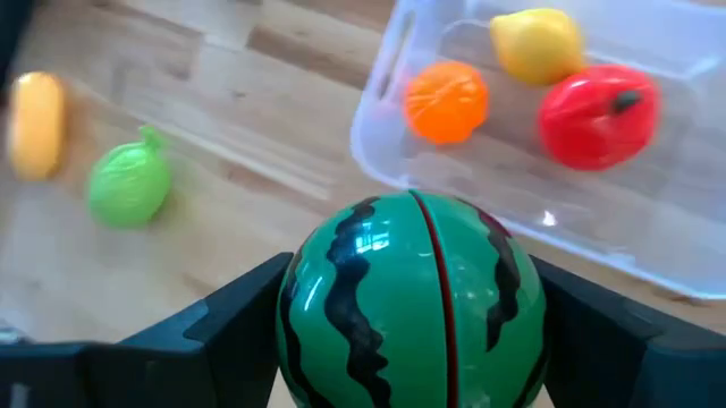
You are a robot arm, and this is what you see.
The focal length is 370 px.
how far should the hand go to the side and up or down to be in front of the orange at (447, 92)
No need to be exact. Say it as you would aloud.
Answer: Four centimetres right and four centimetres up.
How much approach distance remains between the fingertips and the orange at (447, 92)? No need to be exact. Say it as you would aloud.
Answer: Fourteen centimetres.
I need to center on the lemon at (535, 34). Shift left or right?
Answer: Right.
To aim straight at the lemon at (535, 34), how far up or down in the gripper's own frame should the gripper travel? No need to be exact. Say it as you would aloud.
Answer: Seven centimetres up.
